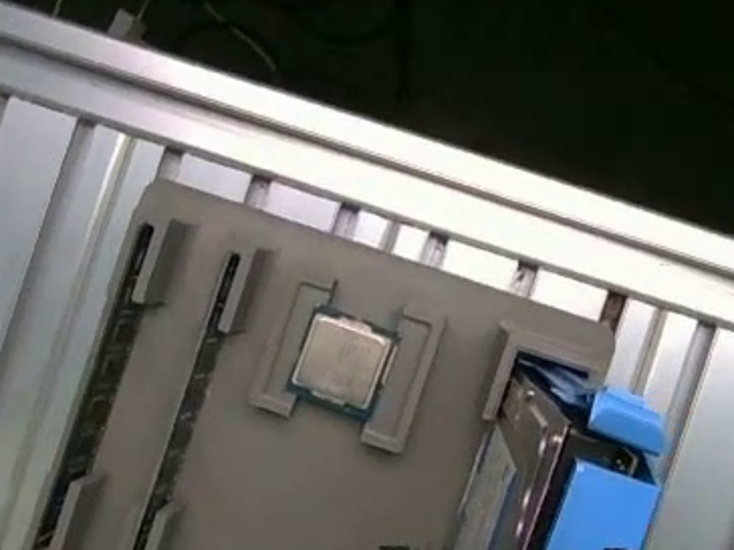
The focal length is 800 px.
Not the pixel distance, the real one: how far is the processor chip at column 343, row 363 from the disk at column 599, row 514? Measure in inches. A rough figure will do. Leave out the unit. 6
Please report the distance between the lens and the grey holder at column 214, row 389. Measure in inches. A rough figure will do. Leave out the unit. 13
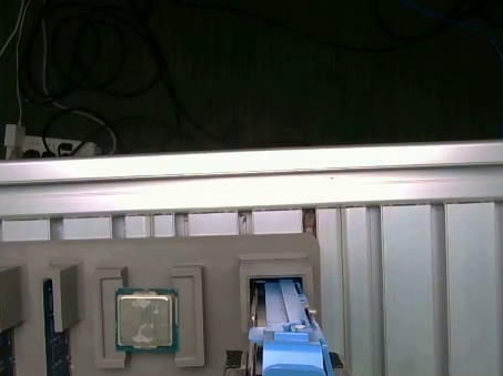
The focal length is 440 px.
Not the pixel distance, the real one: how far is the disk at column 284, row 356 from the processor chip at column 146, row 318? Measure in inches. A rough figure will do. Leave out the unit. 6
Please report the distance between the lens and the disk at column 284, row 356. Measure in inches. A rough figure will do. Leave out the unit. 5
